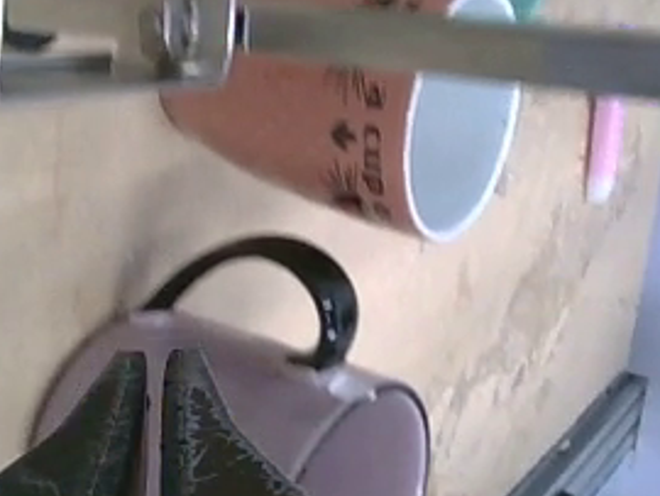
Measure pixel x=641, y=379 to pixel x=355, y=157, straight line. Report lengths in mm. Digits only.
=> 764
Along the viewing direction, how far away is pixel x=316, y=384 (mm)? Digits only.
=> 242
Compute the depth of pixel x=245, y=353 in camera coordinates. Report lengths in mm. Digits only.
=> 259
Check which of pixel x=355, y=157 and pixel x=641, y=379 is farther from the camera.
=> pixel x=641, y=379
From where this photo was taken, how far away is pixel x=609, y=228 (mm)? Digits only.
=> 736
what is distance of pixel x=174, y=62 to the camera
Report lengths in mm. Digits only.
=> 182
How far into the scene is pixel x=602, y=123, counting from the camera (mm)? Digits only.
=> 630
